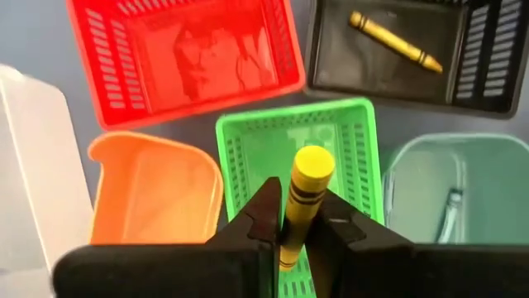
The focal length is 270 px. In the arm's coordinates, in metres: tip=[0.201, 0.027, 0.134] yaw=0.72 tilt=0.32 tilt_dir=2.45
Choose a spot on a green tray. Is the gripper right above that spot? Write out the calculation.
Green tray: pixel (261, 136)
Going straight down, the gripper lands at: (282, 161)
Gap right in the image ≈ -0.019 m
Gap up in the image ≈ 0.022 m
Image right, in the arm's axes = (cos(yaw), sin(yaw)) = (cos(0.72), sin(0.72)) = (0.752, 0.659)
Image up, in the arm's axes = (-sin(yaw), cos(yaw)) = (-0.659, 0.752)
Move = gap right × image right + gap up × image up = -0.019 × (0.752, 0.659) + 0.022 × (-0.659, 0.752) = (-0.029, 0.004) m
Goal = tip + move = (0.201, 0.027) + (-0.029, 0.004) = (0.172, 0.031) m
Distance to move = √((-0.029)² + 0.004²) = 0.029 m
Lined up (within 0.02 m)? 0.029 ≥ 0.02, so no
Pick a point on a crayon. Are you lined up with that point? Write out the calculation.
Crayon: pixel (359, 21)
Going straight down, the gripper lands at: (282, 161)
Gap right in the image ≈ 0.065 m
Gap up in the image ≈ 0.121 m
Image right, in the arm's axes = (cos(yaw), sin(yaw)) = (cos(0.72), sin(0.72)) = (0.752, 0.659)
Image up, in the arm's axes = (-sin(yaw), cos(yaw)) = (-0.659, 0.752)
Move = gap right × image right + gap up × image up = 0.065 × (0.752, 0.659) + 0.121 × (-0.659, 0.752) = (-0.031, 0.134) m
Goal = tip + move = (0.201, 0.027) + (-0.031, 0.134) = (0.170, 0.161) m
Distance to move = √((-0.031)² + 0.134²) = 0.138 m
Lined up (within 0.02 m)? 0.138 ≥ 0.02, so no
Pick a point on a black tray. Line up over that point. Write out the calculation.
Black tray: pixel (471, 33)
Going straight down, the gripper lands at: (282, 161)
Gap right in the image ≈ 0.160 m
Gap up in the image ≈ 0.110 m
Image right, in the arm's axes = (cos(yaw), sin(yaw)) = (cos(0.72), sin(0.72)) = (0.752, 0.659)
Image up, in the arm's axes = (-sin(yaw), cos(yaw)) = (-0.659, 0.752)
Move = gap right × image right + gap up × image up = 0.160 × (0.752, 0.659) + 0.110 × (-0.659, 0.752) = (0.048, 0.188) m
Goal = tip + move = (0.201, 0.027) + (0.048, 0.188) = (0.249, 0.215) m
Distance to move = √(0.048² + 0.188²) = 0.194 m
Lined up before moving (within 0.02 m)? 0.194 ≥ 0.02, so no
